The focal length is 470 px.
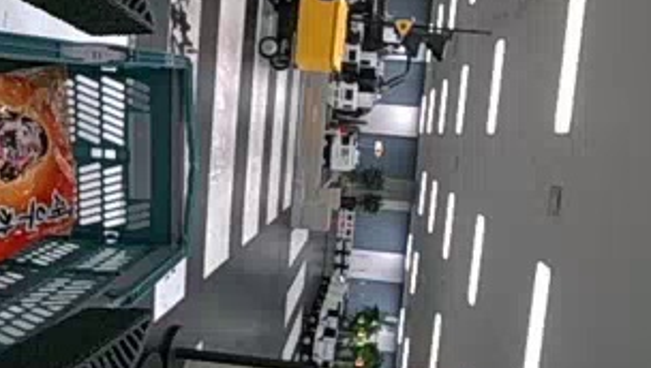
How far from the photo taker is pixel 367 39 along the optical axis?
372.92 inches

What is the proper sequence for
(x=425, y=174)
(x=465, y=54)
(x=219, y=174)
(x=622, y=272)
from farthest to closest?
1. (x=425, y=174)
2. (x=465, y=54)
3. (x=219, y=174)
4. (x=622, y=272)

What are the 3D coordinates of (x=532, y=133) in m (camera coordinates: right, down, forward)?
(2.104, -0.515, 4.683)

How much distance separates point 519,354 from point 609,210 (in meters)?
2.031

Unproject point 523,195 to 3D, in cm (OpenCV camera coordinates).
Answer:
(205.9, 12.1, 480.0)

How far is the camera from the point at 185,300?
2.979 metres

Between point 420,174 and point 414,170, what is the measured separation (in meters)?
0.615

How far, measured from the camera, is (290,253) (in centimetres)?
692.1

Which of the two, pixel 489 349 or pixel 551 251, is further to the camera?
pixel 489 349

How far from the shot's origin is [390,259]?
1452.0 cm

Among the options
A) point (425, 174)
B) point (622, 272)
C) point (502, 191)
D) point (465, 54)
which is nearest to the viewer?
point (622, 272)

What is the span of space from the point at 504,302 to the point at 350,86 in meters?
5.414

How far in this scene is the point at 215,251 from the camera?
345.0 cm

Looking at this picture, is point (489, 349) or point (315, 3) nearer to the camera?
point (315, 3)

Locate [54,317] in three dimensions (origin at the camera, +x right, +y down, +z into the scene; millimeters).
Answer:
(-192, 95, 331)

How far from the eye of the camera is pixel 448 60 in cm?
1029.0

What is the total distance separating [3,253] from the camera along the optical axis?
1.274 feet

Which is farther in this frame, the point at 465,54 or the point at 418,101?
the point at 418,101

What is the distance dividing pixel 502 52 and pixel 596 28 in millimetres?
2648

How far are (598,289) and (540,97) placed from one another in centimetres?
214.8

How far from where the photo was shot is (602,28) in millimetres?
3388

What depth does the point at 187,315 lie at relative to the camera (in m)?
3.034

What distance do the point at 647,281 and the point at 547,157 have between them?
72.58 inches
